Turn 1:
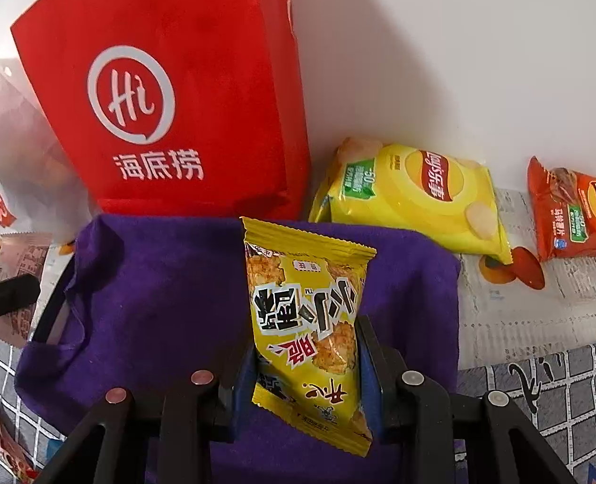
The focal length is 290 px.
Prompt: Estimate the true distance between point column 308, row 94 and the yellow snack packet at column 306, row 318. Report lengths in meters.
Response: 0.237 metres

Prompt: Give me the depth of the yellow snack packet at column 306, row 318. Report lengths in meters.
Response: 0.092 metres

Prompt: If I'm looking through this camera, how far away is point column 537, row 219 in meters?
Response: 0.235 metres

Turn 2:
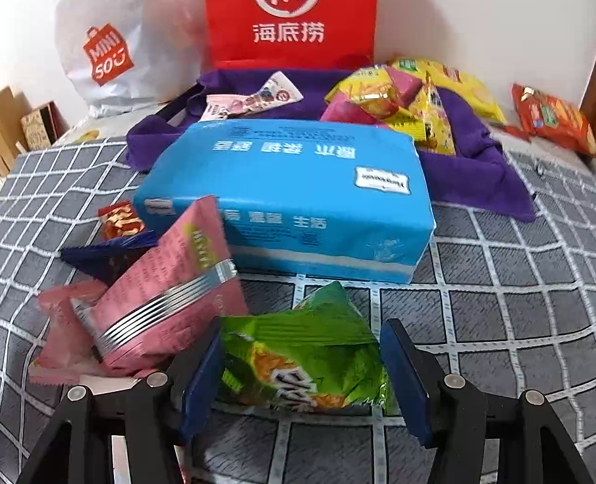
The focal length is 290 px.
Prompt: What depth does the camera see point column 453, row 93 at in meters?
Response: 0.300 metres

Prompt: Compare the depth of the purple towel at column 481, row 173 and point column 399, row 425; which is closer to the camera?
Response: Point column 399, row 425

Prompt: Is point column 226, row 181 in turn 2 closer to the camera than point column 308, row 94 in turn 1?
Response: Yep

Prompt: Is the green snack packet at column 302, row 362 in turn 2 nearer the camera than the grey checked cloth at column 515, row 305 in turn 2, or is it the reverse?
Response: The green snack packet

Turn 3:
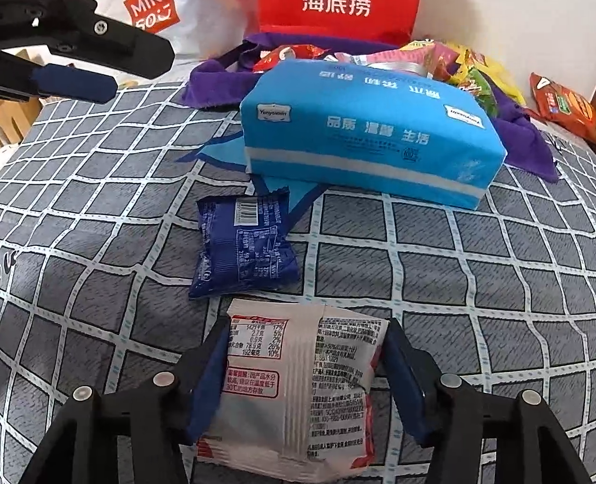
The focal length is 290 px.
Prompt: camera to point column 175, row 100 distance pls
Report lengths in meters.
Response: 0.260 metres

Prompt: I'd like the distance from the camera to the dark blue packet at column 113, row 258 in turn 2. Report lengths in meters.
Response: 0.117 metres

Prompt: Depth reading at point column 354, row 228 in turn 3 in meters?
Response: 0.159 metres

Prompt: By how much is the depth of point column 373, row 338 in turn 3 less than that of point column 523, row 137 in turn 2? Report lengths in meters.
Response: 0.210 metres

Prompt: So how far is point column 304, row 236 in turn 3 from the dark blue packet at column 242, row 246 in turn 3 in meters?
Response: 0.037 metres

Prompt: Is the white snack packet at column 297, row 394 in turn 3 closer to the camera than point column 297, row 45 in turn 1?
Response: Yep

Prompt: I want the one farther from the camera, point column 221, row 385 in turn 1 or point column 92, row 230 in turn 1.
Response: Point column 92, row 230 in turn 1

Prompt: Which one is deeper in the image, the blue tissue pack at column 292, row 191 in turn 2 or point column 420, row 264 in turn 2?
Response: Point column 420, row 264 in turn 2

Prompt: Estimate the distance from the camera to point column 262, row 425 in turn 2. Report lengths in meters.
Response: 0.110 metres

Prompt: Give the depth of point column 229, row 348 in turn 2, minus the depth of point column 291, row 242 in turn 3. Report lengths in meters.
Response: -0.051 metres

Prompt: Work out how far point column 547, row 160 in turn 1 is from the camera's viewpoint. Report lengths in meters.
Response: 0.249 metres

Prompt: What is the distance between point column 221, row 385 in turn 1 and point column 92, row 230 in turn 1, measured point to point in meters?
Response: 0.266 metres

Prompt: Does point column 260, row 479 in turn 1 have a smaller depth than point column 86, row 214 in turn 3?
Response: Yep

